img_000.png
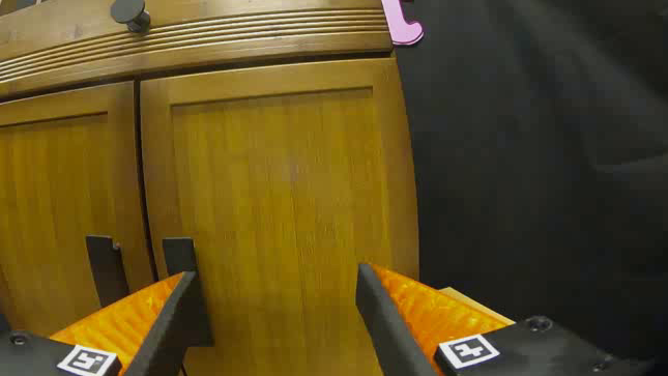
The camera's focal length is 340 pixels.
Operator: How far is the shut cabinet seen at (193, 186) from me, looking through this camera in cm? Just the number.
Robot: 30.4
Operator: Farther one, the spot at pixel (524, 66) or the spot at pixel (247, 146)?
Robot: spot at pixel (524, 66)
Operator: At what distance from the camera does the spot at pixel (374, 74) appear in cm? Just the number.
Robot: 32.2
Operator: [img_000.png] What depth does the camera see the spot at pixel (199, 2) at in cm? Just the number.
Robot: 28.9
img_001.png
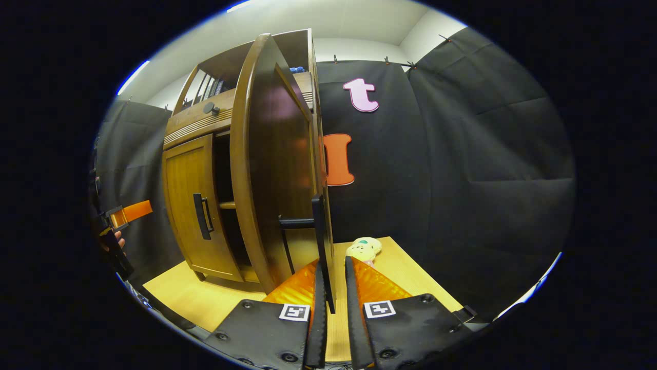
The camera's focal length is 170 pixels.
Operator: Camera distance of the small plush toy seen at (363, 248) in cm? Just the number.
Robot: 63.9
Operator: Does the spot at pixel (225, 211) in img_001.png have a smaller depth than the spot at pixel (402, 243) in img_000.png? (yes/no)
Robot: no
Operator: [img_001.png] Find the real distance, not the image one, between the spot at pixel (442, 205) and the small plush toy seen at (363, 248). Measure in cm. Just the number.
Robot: 51.8
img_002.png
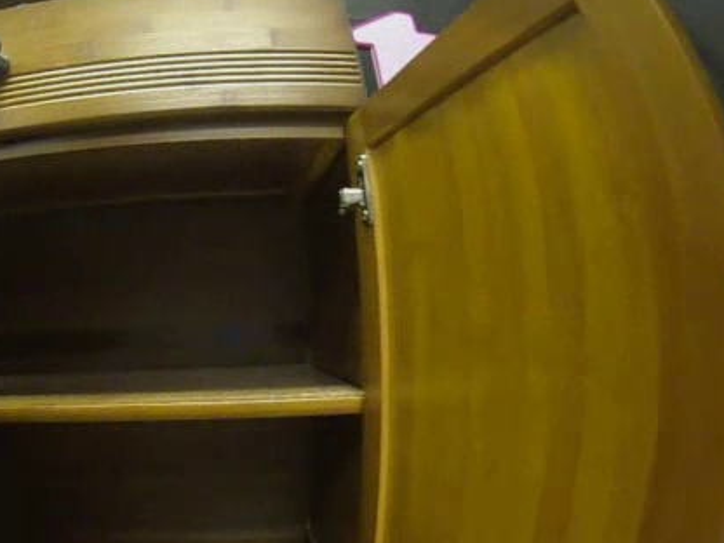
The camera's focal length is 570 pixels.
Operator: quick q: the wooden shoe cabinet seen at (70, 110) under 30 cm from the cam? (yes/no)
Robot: no
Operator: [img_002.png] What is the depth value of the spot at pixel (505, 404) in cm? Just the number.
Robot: 23.1
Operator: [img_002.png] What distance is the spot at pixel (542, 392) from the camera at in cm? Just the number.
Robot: 20.7
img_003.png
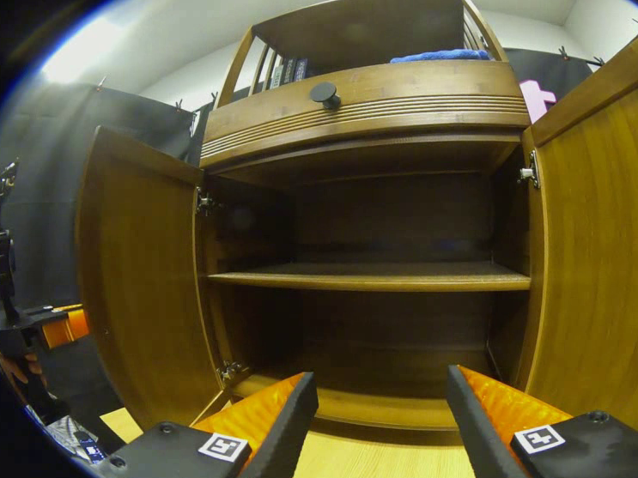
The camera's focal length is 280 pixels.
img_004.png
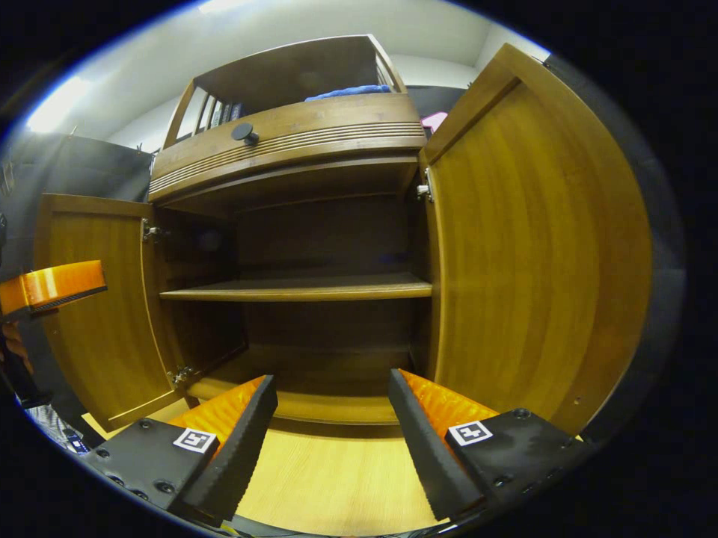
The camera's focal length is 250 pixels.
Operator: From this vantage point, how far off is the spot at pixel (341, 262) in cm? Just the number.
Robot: 71.9
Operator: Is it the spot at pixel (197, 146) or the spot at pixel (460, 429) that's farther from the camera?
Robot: spot at pixel (197, 146)
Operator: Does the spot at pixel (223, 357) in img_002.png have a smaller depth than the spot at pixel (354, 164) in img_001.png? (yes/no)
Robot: yes
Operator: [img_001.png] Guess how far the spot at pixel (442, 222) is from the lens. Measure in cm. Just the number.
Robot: 74.0
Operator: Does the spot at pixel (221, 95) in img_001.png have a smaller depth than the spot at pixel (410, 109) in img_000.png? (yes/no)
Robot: yes
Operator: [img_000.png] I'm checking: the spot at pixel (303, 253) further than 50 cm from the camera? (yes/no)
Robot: no
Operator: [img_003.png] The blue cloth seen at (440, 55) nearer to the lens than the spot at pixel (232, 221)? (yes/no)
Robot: yes
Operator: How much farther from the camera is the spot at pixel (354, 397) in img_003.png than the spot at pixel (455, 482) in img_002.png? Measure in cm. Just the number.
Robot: 19.6
